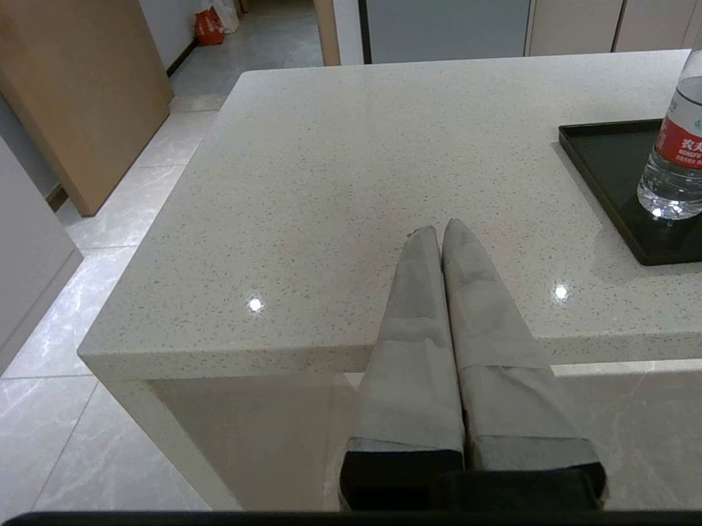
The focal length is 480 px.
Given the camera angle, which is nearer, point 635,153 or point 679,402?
point 635,153

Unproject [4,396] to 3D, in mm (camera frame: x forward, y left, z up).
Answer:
(1184, 809, -313)

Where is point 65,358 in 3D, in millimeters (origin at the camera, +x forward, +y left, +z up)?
(1259, 714, -240)

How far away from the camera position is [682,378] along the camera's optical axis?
1046mm

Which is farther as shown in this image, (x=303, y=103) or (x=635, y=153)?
(x=303, y=103)

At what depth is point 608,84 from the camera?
2.177 ft

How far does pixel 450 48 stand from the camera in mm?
1745

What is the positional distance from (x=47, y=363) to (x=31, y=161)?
720mm

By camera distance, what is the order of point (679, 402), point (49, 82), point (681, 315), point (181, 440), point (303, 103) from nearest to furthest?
point (681, 315) < point (181, 440) < point (303, 103) < point (679, 402) < point (49, 82)

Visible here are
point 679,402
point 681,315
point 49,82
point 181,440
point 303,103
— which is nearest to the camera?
point 681,315

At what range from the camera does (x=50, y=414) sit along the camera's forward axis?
1.13 m

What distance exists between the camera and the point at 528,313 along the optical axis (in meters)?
0.37

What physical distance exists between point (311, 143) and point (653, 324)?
1.390ft

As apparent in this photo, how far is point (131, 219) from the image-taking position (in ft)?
5.62

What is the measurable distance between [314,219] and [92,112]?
1.67 m

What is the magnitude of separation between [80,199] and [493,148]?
61.95 inches

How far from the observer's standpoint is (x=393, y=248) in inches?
17.22

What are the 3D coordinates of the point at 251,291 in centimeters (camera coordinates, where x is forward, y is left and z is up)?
(40.2, 8.1, -2.4)

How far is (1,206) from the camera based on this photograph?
1.28 metres

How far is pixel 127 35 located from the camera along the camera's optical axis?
6.924 ft

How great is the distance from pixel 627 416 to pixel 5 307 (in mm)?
1521

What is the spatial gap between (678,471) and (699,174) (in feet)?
2.66

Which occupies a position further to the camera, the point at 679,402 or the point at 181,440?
the point at 679,402
